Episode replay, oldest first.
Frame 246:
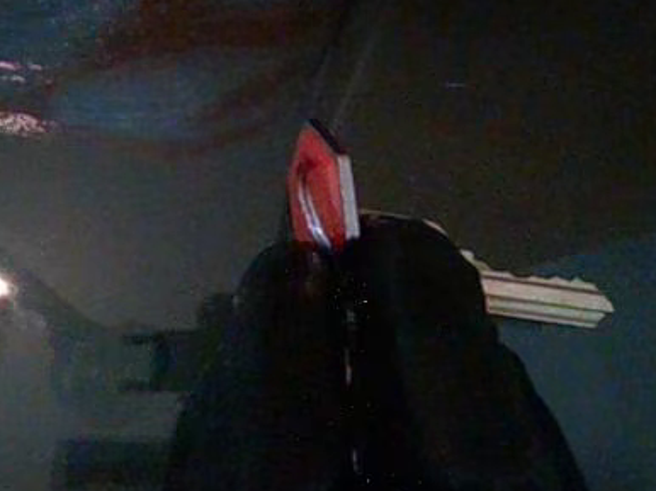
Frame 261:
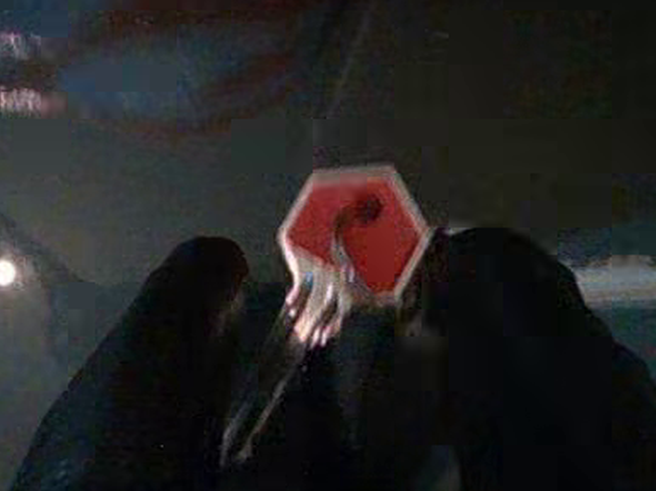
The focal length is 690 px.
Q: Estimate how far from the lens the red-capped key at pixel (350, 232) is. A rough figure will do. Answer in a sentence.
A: From the viewpoint of this photo, the red-capped key at pixel (350, 232) is 101 mm away.
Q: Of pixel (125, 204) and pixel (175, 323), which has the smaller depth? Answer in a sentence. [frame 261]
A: Out of pixel (125, 204) and pixel (175, 323), closest to the camera is pixel (175, 323).
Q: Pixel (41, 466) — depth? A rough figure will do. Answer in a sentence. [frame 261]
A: The estimated depth of pixel (41, 466) from the camera is 61 mm.
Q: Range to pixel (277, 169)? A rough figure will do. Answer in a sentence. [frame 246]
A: The distance from the camera to pixel (277, 169) is 126 mm.
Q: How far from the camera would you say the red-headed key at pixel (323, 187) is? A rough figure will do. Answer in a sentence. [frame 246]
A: Relative to the camera, the red-headed key at pixel (323, 187) sits at a depth of 100 mm.
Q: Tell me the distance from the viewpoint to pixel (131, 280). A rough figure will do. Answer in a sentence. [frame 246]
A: Seen from the camera, pixel (131, 280) lies at a depth of 119 mm.
